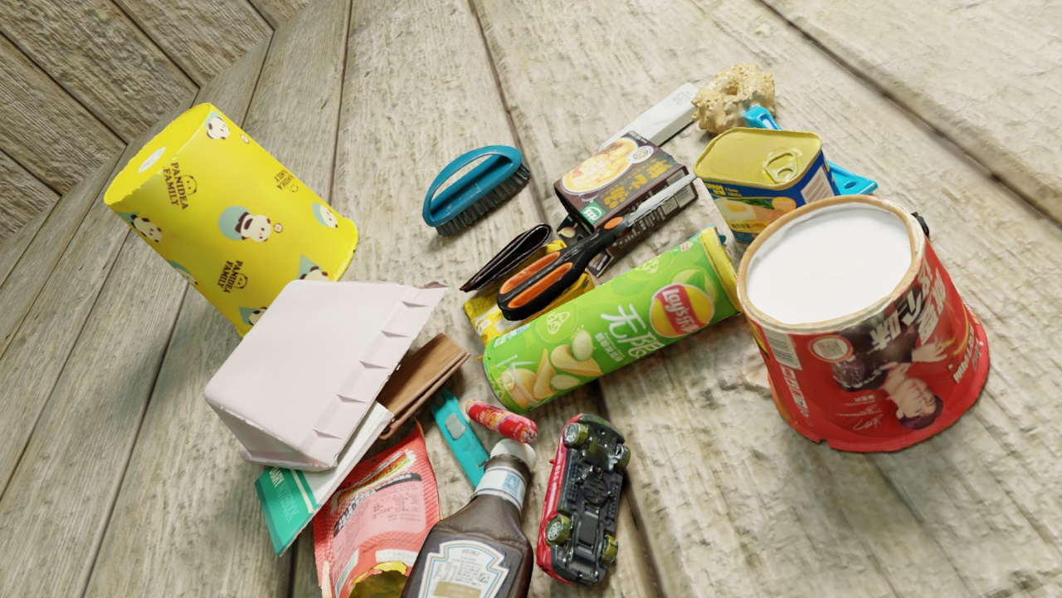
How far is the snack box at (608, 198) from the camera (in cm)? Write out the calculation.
Opposite edges: (563, 240), (670, 155)
True size: about 13.6 cm
Apparent size = sqrt((670 - 563)^2 + (240 - 155)^2) = 137 px
Focal length: about 760 px
Depth = focal length * true size / apparent size = 760 * 13.6 / 137 = 75.4 cm
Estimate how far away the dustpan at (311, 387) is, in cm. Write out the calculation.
Opposite edges: (205, 397), (444, 287)
True size: about 28.2 cm
Apparent size = sqrt((444 - 205)^2 + (397 - 287)^2) = 263 px
Depth = focal length * true size / apparent size = 760 * 28.2 / 263 = 81.5 cm
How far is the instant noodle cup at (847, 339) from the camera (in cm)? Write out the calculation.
Opposite edges: (806, 205), (910, 446)
True size: about 16.4 cm
Apparent size = sqrt((910 - 806)^2 + (446 - 205)^2) = 262 px
Depth = focal length * true size / apparent size = 760 * 16.4 / 262 = 47.6 cm
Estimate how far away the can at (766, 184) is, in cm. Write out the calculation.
Opposite edges: (712, 199), (821, 141)
True size: about 9.9 cm
Apparent size = sqrt((821 - 712)^2 + (199 - 141)^2) = 123 px
Depth = focal length * true size / apparent size = 760 * 9.9 / 123 = 61.2 cm
